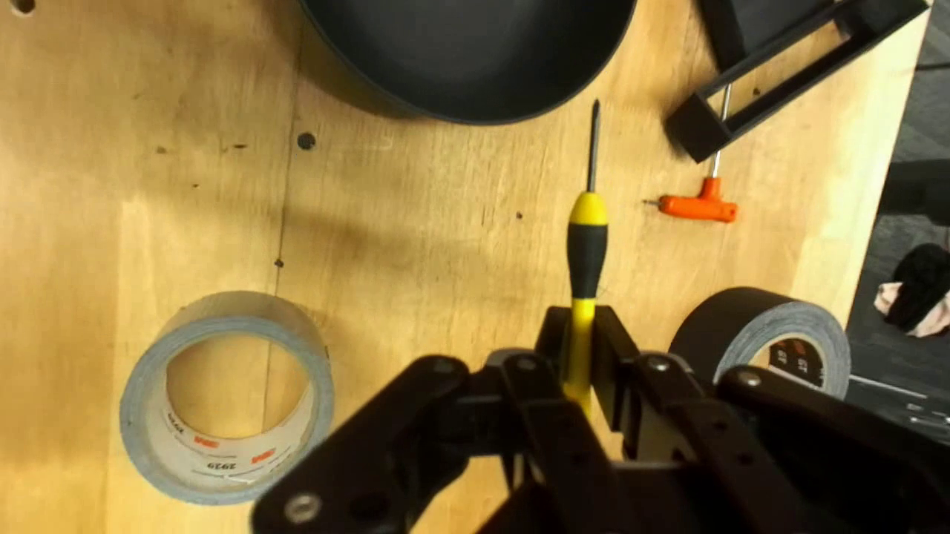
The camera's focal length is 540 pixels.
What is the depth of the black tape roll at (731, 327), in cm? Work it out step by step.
True size ≈ 12.8 cm
Edges: (679, 327), (850, 350)
Apparent size = √((850 - 679)² + (350 - 327)²) = 173 px
Depth = focal length × true size / apparent size = 540 × 12.8 / 173 = 40.0 cm
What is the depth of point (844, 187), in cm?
43.2
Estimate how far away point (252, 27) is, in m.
0.278
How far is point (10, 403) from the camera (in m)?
0.276
